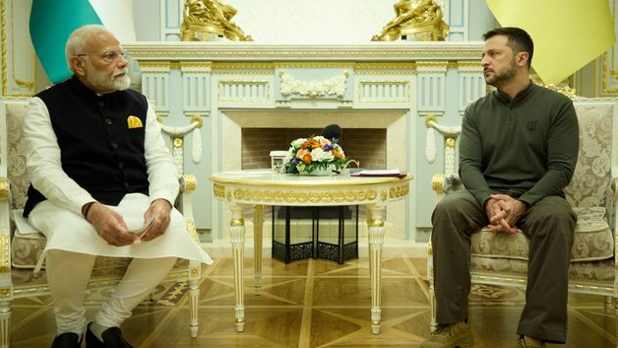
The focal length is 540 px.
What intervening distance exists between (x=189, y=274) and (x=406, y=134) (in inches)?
97.1

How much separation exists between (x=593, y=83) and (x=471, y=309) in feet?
9.53

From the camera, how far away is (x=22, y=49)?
16.8 feet

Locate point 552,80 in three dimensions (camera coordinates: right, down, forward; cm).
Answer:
(178, -68, 391)

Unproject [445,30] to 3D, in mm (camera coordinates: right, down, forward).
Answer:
(1091, -1149, 4293)

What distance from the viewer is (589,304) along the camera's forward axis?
286 cm

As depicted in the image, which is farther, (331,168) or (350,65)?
(350,65)

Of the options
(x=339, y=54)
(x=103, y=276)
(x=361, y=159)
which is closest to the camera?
(x=103, y=276)

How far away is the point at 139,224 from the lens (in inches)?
79.9

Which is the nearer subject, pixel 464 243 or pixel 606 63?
pixel 464 243

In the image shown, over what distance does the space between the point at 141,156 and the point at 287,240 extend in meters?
1.62

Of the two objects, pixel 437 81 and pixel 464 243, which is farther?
pixel 437 81

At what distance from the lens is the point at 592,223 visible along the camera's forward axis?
83.9 inches

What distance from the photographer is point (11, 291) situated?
2059mm

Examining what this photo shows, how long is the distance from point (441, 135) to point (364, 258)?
1142 millimetres

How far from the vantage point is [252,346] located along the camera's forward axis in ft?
7.40

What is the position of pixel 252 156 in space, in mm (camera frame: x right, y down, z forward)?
(-522, -164, 4991)

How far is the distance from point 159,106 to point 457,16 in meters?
2.55

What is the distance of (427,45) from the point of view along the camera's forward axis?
4067 millimetres

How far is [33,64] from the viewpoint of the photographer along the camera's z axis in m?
5.08

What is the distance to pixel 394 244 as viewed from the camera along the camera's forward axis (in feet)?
13.7

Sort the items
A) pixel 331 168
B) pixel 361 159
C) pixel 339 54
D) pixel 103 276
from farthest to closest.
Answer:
pixel 361 159 > pixel 339 54 > pixel 331 168 > pixel 103 276

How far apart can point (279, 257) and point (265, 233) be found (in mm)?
692
